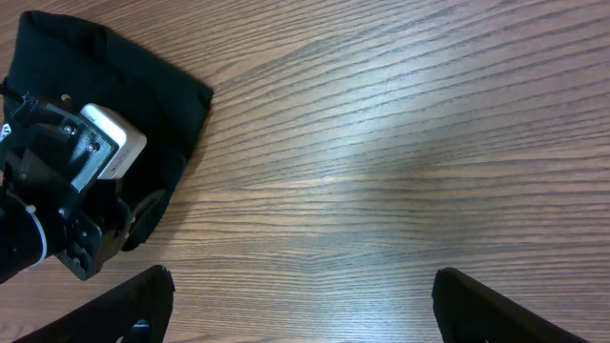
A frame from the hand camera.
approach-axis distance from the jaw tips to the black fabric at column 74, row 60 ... 0.26 meters
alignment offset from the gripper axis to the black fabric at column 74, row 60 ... Left: 0.24 meters; up: 0.04 meters
